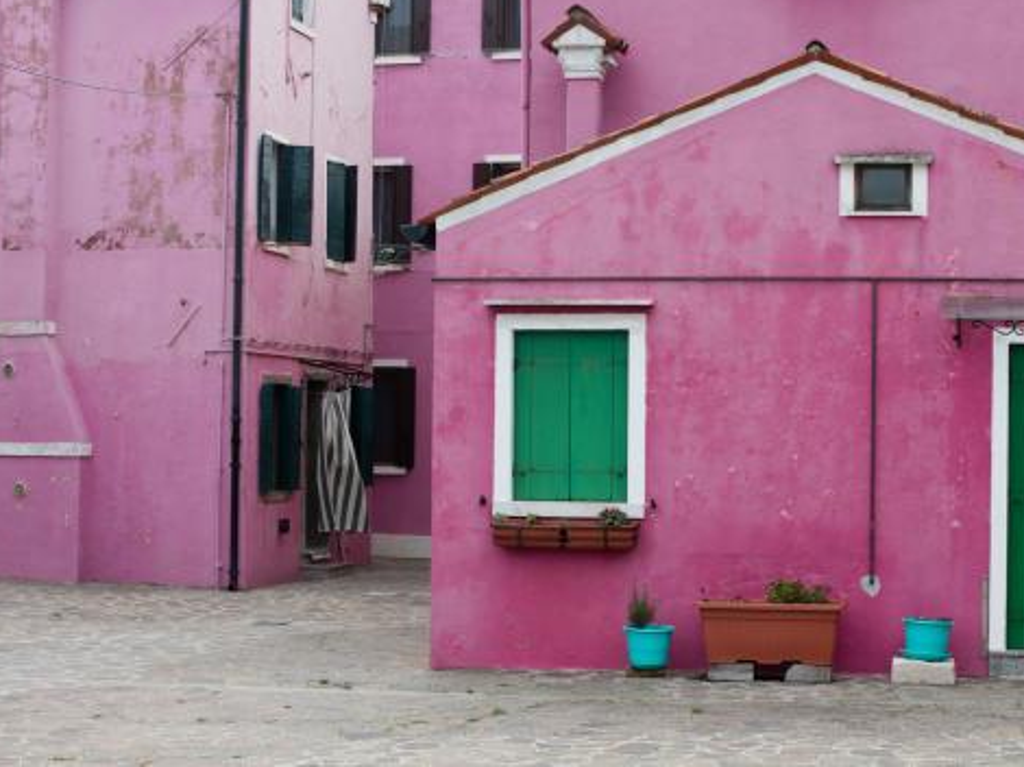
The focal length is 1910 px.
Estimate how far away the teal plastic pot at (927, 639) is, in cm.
1307.8
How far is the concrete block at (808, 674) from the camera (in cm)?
1311.7
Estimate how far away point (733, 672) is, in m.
13.195
